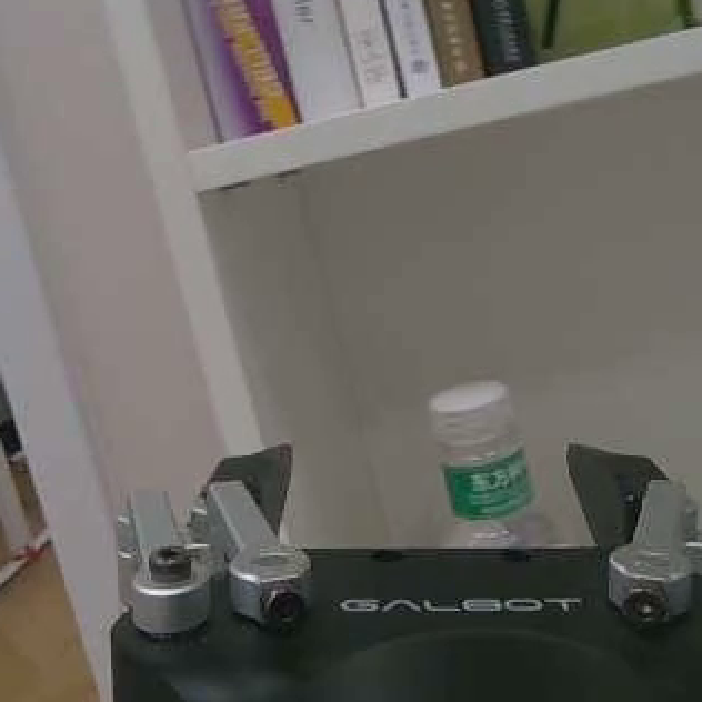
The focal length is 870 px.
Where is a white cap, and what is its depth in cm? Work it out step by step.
Position in the image: (469, 414)
Endpoints: (431, 421), (509, 406)
Size in the image = √((509 − 431)² + (421 − 406)²) = 79 px
Real size ≈ 3.8 cm
Depth = focal length × real size ÷ size in the image = 870 × 3.8 ÷ 79 = 41.8 cm
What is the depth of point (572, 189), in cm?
60.0
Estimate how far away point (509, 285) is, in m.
0.613
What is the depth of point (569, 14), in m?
0.468
